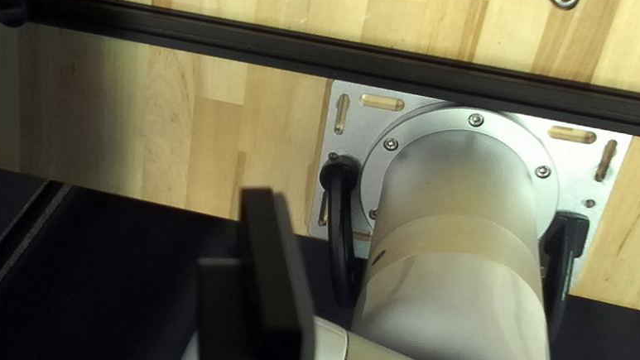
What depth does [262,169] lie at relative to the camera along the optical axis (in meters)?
0.635

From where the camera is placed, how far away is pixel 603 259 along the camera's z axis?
2.064 feet

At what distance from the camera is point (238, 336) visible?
116 millimetres

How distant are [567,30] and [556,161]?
3.36 inches

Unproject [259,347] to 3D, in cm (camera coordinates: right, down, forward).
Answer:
(-0.8, 2.1, 10.9)

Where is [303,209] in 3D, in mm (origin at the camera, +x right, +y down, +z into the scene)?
(-13, 22, 647)

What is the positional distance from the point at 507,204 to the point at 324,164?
159 mm

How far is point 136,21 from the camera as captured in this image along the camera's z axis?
22.90 inches

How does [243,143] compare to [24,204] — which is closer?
[243,143]

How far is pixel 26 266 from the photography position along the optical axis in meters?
0.975

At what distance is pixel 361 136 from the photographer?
0.605m

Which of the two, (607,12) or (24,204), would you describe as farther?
(24,204)

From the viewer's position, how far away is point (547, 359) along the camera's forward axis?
409mm

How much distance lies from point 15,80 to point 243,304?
0.557 metres

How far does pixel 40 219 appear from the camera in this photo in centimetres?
103.8

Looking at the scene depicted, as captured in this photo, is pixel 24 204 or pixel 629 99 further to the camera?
pixel 24 204

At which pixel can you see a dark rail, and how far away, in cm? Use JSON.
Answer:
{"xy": [372, 63], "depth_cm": 57.1}

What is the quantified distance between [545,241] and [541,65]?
4.83 inches
